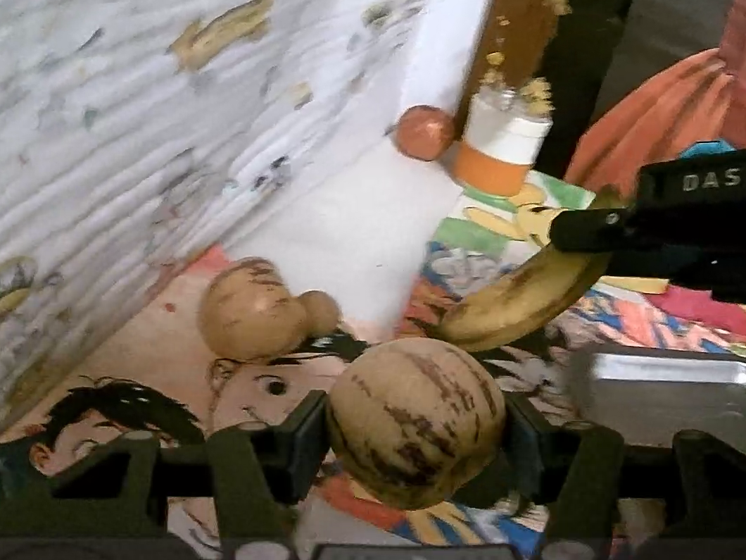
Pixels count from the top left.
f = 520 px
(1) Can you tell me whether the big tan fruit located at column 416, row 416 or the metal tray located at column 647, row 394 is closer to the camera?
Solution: The big tan fruit
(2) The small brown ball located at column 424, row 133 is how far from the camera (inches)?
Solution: 21.6 inches
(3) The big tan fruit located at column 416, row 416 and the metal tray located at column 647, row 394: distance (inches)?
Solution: 10.5 inches
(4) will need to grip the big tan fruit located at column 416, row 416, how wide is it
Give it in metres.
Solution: 0.043 metres
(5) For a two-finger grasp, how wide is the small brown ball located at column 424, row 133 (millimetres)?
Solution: 65 millimetres
